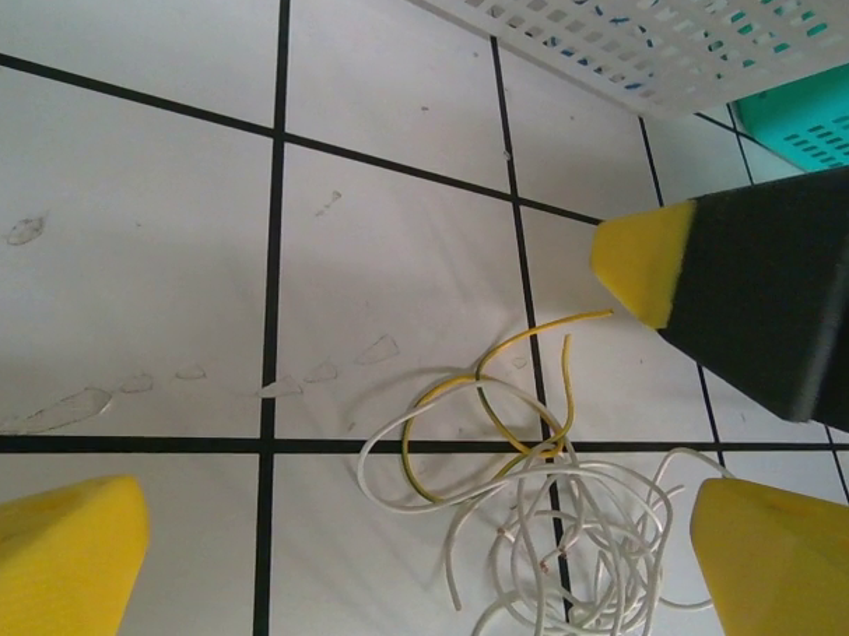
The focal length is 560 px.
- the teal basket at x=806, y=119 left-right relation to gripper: right
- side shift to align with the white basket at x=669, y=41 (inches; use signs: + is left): -4.2
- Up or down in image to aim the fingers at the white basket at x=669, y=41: up
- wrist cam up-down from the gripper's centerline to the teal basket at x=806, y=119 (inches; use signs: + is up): 1.0
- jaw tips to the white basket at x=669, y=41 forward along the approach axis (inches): 7.4
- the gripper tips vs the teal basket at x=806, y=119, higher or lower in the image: lower
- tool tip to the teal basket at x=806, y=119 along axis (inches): 11.0
